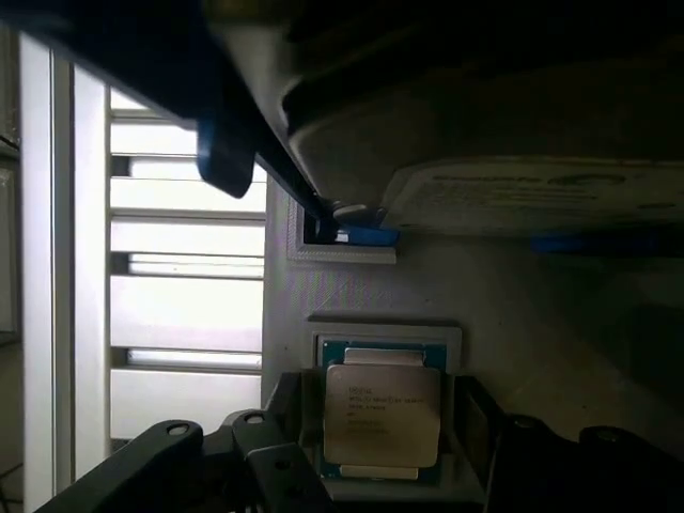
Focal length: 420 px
(1) Range to the cpu at pixel (382, 415)? A rough figure will do. Tell me briefly.
Solution: 0.15 metres from the camera.
(2) what's the real distance the cpu at pixel (382, 415) to the spot at (610, 265)
A rough figure will do. Tell me briefly.
Solution: I get 0.10 metres.
(3) Along the viewing direction, how far away is the spot at (610, 265)? A rough figure will do. Tell me briefly.
Solution: It's about 0.15 metres away.
